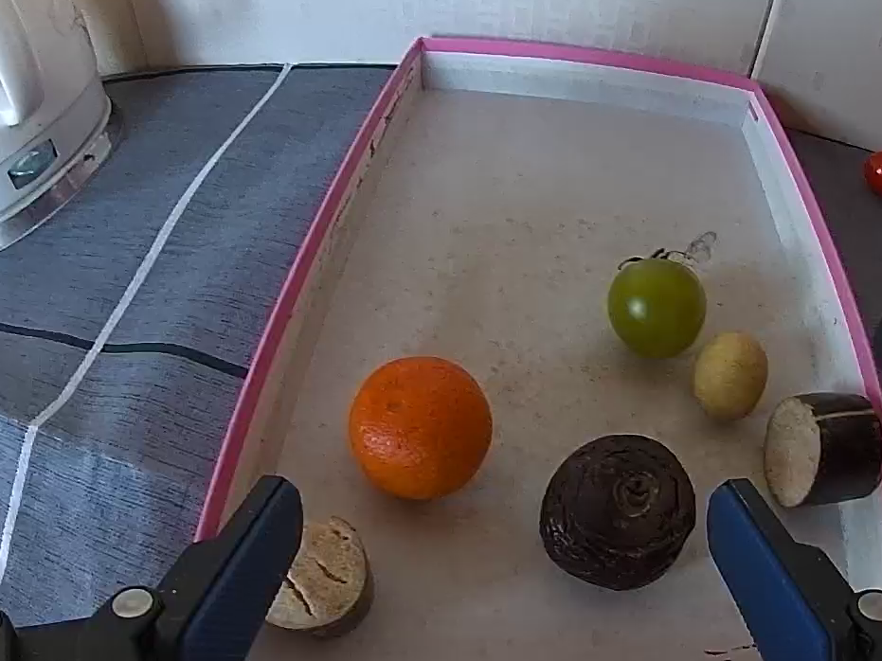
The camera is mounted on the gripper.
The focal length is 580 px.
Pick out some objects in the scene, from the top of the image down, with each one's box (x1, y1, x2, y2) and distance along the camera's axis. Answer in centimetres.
- green tomato: [607, 258, 706, 358]; 17.8 cm
- small potato: [693, 331, 768, 421]; 16.9 cm
- orange fruit: [348, 357, 493, 500]; 14.2 cm
- eggplant piece: [539, 435, 696, 590]; 14.0 cm
- eggplant piece: [265, 518, 374, 637]; 12.2 cm

